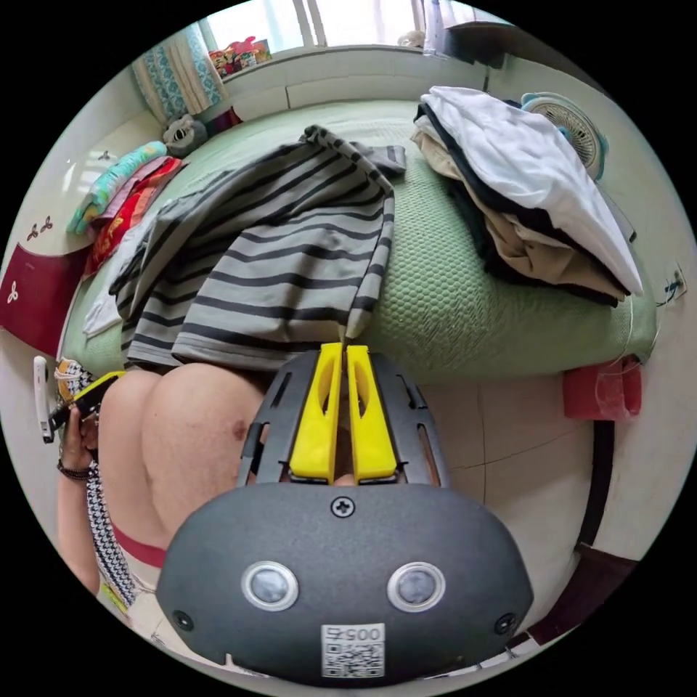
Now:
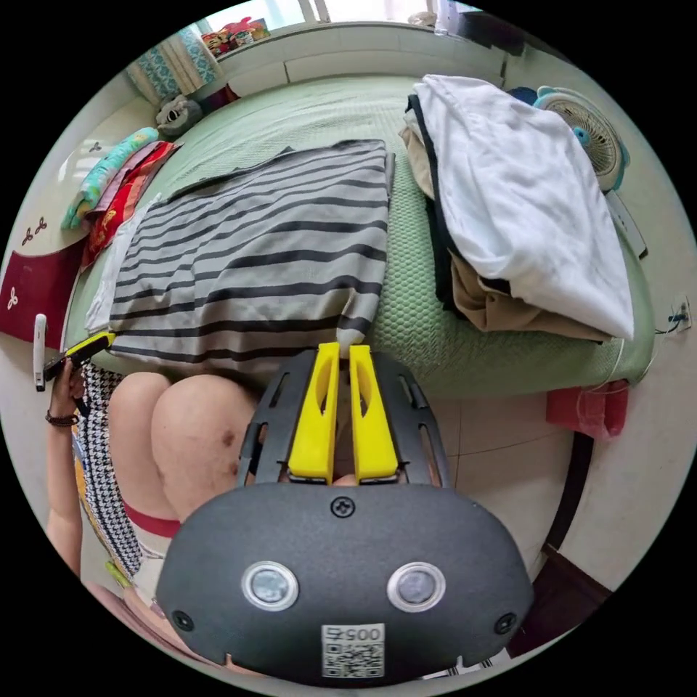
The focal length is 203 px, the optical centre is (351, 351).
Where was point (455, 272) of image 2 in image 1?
[492, 227]
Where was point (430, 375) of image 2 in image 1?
[477, 342]
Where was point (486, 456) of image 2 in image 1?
[512, 459]
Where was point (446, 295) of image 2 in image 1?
[489, 251]
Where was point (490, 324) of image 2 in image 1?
[535, 269]
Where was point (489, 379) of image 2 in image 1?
[530, 346]
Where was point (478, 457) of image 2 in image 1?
[504, 462]
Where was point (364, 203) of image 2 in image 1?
moved
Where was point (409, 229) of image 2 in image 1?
[435, 209]
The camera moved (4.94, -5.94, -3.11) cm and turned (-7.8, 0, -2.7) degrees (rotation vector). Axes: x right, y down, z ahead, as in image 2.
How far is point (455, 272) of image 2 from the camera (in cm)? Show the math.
Same point in image 1: (492, 227)
Lens distortion: too large to triangulate
Estimated depth ≈ 16.2 cm
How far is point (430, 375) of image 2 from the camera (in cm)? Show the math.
Same point in image 1: (477, 342)
Lens distortion: too large to triangulate
Estimated depth ≈ 23.4 cm
